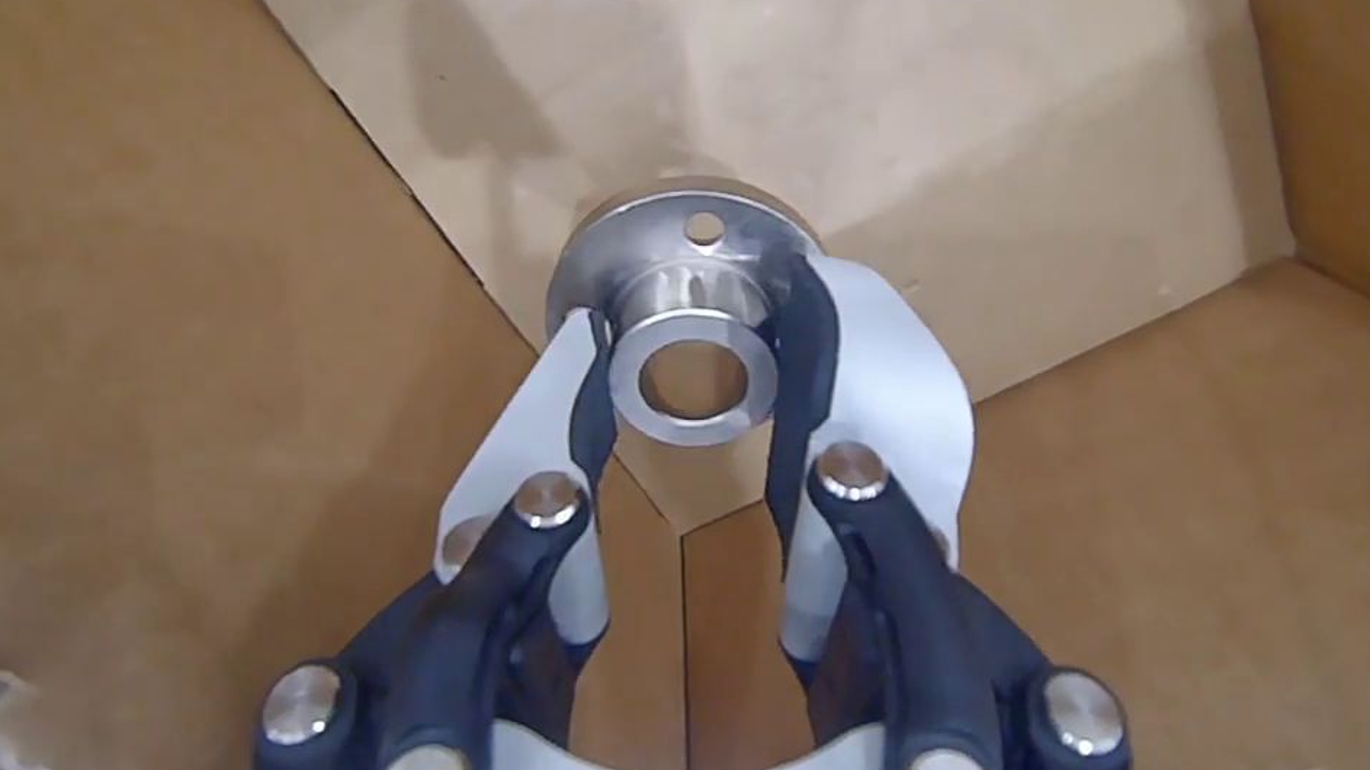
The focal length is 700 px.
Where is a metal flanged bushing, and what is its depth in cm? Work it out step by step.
Location: (685, 268)
Opposite edges: (638, 430), (707, 181)
Apparent size = sqrt((707 - 638)**2 + (430 - 181)**2) = 258 px
Real size ~ 5.0 cm
Distance = focal length * real size / apparent size = 700 * 5.0 / 258 = 13.6 cm
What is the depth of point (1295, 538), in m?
0.143
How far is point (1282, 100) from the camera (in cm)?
17.7
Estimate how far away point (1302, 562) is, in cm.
13.8
